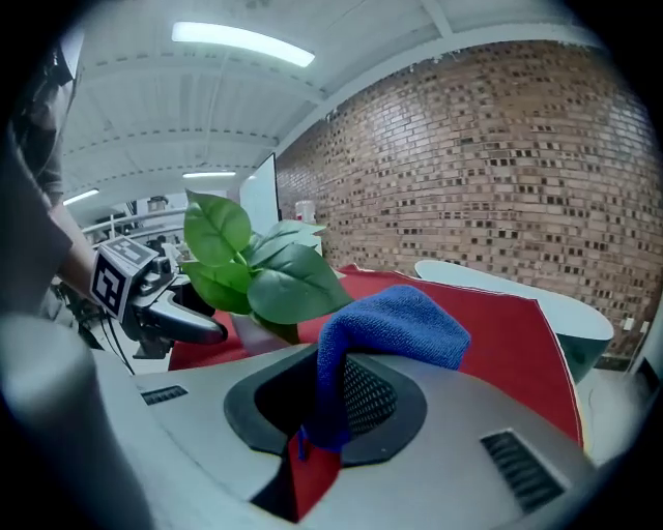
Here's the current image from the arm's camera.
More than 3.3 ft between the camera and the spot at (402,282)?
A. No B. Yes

A. No

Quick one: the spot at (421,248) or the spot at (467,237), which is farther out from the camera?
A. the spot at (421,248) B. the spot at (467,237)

A. the spot at (421,248)

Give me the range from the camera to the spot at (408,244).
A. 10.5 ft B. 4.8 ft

B. 4.8 ft

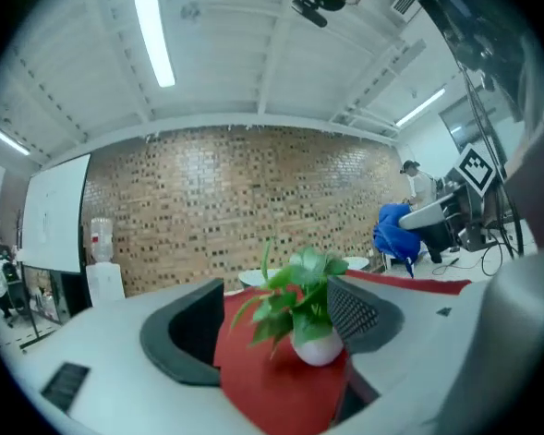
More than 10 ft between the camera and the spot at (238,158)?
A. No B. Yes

A. No

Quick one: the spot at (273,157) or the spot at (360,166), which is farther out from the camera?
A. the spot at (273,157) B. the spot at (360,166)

B. the spot at (360,166)

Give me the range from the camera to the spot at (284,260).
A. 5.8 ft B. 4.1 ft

A. 5.8 ft

